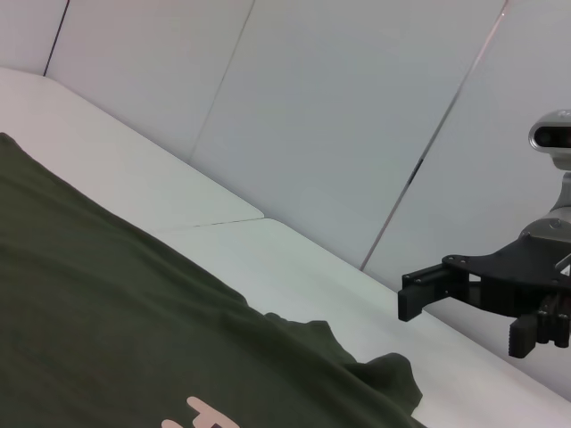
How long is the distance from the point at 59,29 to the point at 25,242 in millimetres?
789

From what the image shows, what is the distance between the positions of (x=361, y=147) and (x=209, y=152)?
11.51 inches

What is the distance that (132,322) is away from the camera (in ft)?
1.483

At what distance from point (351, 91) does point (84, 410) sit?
26.62 inches

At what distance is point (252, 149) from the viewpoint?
97.1 centimetres

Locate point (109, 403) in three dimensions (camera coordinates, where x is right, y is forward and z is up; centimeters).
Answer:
(-11.1, 35.8, -12.2)

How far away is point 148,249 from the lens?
58.6 cm

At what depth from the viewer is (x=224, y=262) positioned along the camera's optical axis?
2.171 feet

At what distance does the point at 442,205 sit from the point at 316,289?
0.851 ft

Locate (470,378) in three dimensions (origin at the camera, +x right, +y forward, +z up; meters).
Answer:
(0.236, 0.680, -0.200)

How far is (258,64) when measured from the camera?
0.955 meters

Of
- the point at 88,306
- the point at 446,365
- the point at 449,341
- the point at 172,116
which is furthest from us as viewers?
the point at 172,116

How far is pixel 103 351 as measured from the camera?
40.3 cm

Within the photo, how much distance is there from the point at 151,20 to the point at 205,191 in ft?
1.236

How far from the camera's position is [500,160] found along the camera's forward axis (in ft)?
2.615

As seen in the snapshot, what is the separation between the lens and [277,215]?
95.7cm

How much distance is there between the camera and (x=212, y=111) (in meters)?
1.001

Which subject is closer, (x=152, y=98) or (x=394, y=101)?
(x=394, y=101)

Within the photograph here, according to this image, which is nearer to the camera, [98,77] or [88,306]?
[88,306]

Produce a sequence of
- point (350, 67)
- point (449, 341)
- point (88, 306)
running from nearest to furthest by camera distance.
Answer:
1. point (88, 306)
2. point (449, 341)
3. point (350, 67)

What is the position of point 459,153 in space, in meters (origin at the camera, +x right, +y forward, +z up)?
(0.270, 0.821, 0.096)

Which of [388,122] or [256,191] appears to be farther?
[256,191]

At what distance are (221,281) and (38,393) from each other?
0.258 metres
